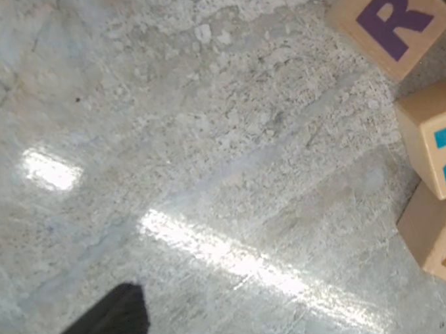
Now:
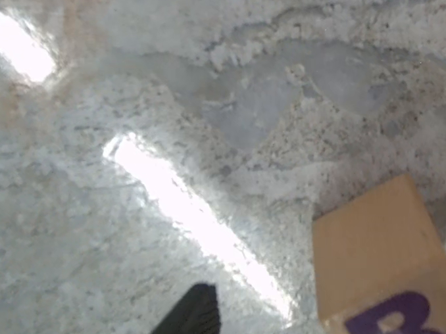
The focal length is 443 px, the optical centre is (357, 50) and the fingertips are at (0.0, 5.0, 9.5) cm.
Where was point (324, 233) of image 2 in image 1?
[334, 12]
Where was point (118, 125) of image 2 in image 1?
out of view
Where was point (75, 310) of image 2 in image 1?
[191, 134]
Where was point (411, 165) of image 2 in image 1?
out of view
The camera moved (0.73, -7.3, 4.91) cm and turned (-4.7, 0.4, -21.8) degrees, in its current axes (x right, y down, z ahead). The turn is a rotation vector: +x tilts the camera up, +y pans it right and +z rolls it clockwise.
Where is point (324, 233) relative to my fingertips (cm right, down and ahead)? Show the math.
Match in image 1: (334, 12)
Lens distortion: small
Corrected for the turn = (334, 12) rotated by (4.7, -0.4, 21.8) degrees = (354, -31)
Parallax in y = -31 - 233 = -264 px
Pixels from centre = -31 - 50 = -81 px
Depth = (focal length × move down - pixels from centre × move ahead) / parallax = (443 × (-7.3) - (-81) × 4.91) / (-264) = (-3233.9 - (-397.71)) / (-264) = -2836.19 / (-264) = 10.7 cm
Right of the camera ≈ -0.8 cm
Down from the camera ≈ 4.1 cm
From the fingertips = (right, down, depth) - fingertips = (-0.8, 4.1, 10.7) - (0.0, 5.0, 9.5) = (-0.8, -0.9, 1.2) cm
Between the fingers? maybe
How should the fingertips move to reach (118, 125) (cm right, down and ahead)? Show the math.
Match in image 1: out of view, so can't triangulate
Estimated depth ≈ 10.3 cm
Right of the camera ≈ -5.6 cm
Down from the camera ≈ 1.6 cm
From the fingertips = (right, down, depth) - fingertips = (-5.6, 1.6, 10.3) - (0.0, 5.0, 9.5) = (-5.6, -3.4, 0.8) cm
Between the fingers? no
